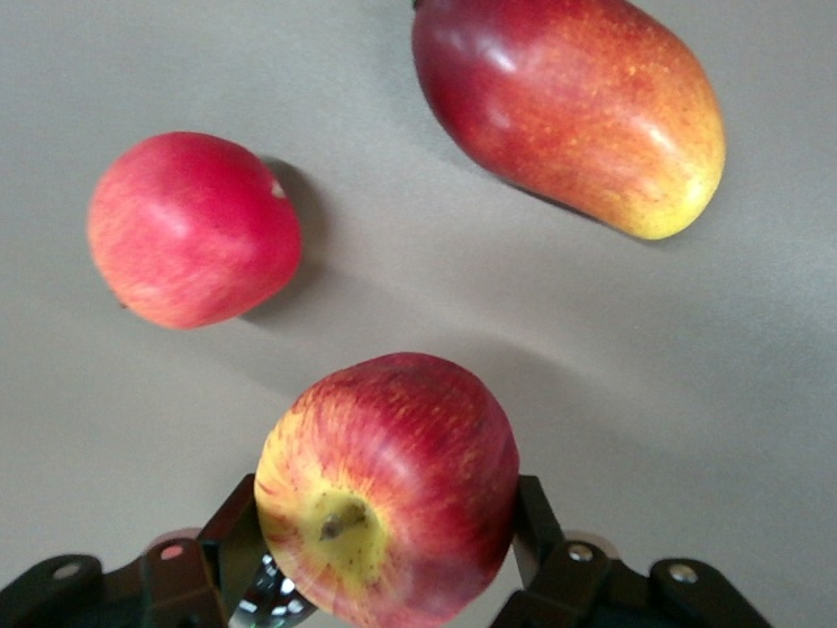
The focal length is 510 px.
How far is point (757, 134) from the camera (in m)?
0.191
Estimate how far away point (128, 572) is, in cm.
11.1
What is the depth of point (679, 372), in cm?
21.5
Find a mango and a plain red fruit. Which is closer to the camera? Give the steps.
Mango: at (569, 111), depth ≈ 15.5 cm
Plain red fruit: at (194, 228), depth ≈ 17.8 cm
Comparison: 15.5 < 17.8
Closer to the camera: mango
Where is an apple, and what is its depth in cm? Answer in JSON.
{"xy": [386, 504], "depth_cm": 12.2}
